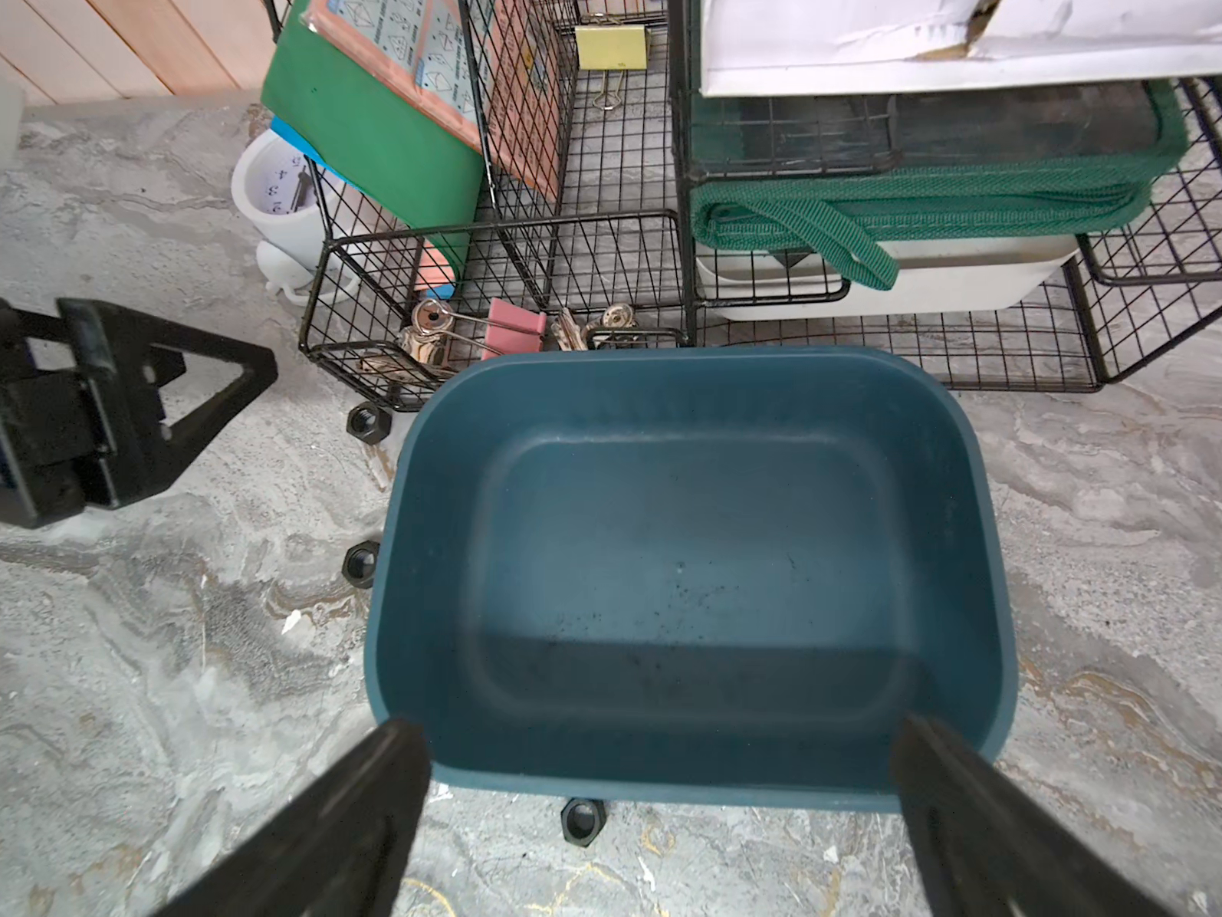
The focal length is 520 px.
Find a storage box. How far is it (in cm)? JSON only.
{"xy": [679, 362], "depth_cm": 23.9}
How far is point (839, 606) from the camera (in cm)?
25.6
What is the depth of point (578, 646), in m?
0.261
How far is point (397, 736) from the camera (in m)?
0.087
